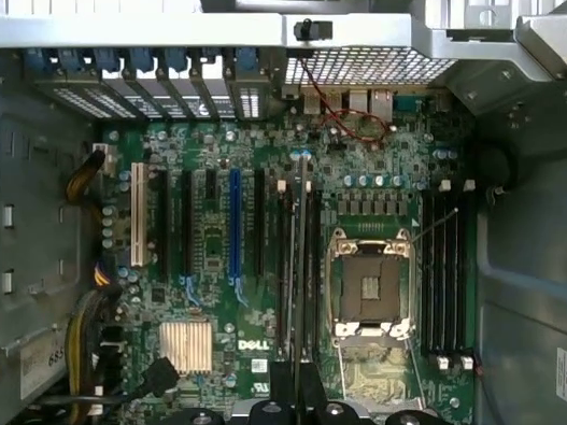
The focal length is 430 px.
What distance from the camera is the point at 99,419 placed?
31.5 centimetres

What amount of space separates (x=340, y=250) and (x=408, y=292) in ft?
0.231

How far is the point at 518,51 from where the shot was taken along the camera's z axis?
236 millimetres

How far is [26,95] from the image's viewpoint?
0.828 ft

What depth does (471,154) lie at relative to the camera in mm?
375

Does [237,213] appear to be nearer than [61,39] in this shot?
No

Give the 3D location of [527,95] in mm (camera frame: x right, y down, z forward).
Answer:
(146, -70, 260)

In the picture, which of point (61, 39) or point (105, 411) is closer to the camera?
point (61, 39)

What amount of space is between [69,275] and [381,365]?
269mm

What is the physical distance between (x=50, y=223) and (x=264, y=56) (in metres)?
0.184

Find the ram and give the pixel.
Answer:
(297, 263)

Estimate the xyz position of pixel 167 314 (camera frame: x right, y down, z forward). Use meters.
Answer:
(-0.101, 0.089, 0.362)

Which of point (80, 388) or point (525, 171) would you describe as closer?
point (80, 388)

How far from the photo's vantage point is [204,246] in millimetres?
364

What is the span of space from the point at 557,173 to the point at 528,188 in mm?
35

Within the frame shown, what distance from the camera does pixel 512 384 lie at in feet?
1.057

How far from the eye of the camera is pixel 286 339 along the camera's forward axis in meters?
0.363

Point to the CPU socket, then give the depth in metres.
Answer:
(367, 292), 0.369 metres

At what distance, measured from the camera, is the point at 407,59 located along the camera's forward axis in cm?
27.6
